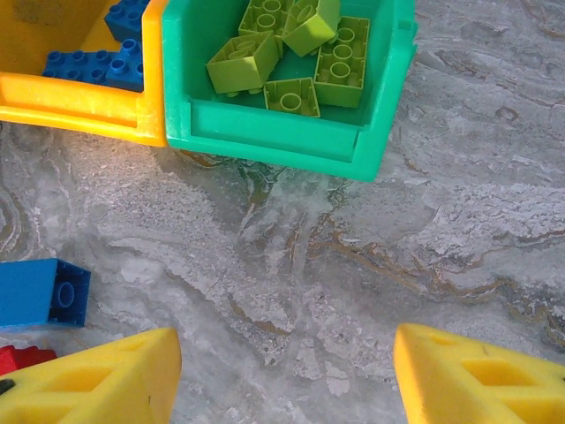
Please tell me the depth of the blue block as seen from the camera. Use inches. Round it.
About 7 in.
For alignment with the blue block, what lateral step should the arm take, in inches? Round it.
Left by 5 in.
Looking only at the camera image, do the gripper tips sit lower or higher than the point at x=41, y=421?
Higher.
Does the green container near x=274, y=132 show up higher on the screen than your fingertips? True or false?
True.
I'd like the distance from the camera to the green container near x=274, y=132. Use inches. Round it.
About 7 in.
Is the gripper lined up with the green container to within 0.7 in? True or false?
False.
